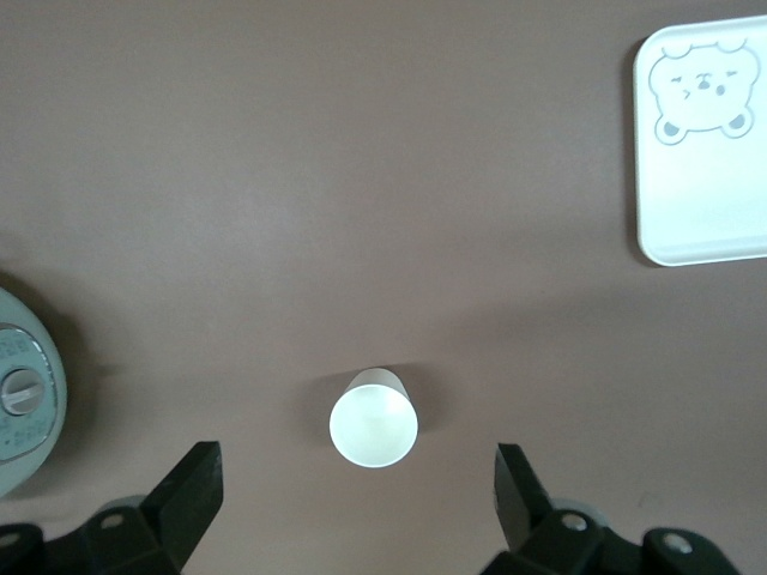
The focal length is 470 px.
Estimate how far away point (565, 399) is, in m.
0.48
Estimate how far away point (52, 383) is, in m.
0.43
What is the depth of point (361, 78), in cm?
44.1
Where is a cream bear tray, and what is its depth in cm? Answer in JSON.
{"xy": [699, 72], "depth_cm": 43.5}
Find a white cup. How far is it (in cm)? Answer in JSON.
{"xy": [374, 419], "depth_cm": 40.1}
